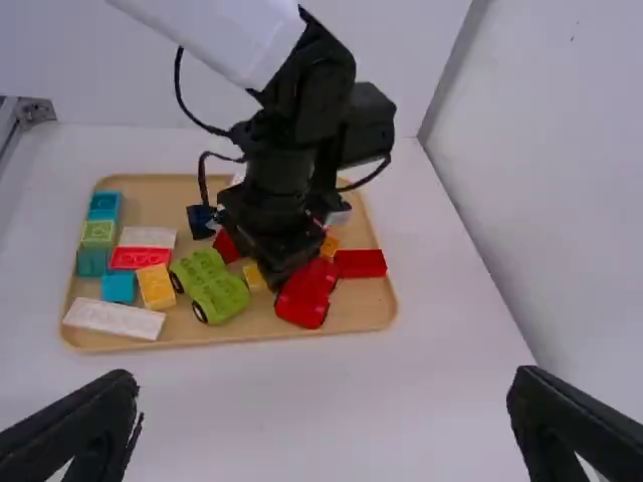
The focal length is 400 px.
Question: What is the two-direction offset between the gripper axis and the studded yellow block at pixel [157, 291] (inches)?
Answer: Move 7 in left and 6 in down.

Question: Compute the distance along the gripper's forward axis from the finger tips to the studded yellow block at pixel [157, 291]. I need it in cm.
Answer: Approximately 30 cm.

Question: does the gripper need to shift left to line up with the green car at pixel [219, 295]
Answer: Yes.

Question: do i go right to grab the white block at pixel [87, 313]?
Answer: No.

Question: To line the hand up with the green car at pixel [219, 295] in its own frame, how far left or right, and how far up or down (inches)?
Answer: In gripper coordinates, pointing the fingers straight at the green car at pixel [219, 295] calls for a shift of 5 in left and 7 in down.

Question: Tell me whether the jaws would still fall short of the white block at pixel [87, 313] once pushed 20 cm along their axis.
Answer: Yes.

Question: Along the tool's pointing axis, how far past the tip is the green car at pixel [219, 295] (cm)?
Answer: I'd say 30 cm.

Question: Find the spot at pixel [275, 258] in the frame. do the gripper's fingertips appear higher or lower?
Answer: The gripper's fingertips are lower in the frame.

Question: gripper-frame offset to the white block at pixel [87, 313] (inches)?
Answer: Go 10 in left, 7 in down and 11 in forward.

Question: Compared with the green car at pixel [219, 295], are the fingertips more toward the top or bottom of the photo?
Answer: The fingertips are closer to the bottom edge than the green car at pixel [219, 295].

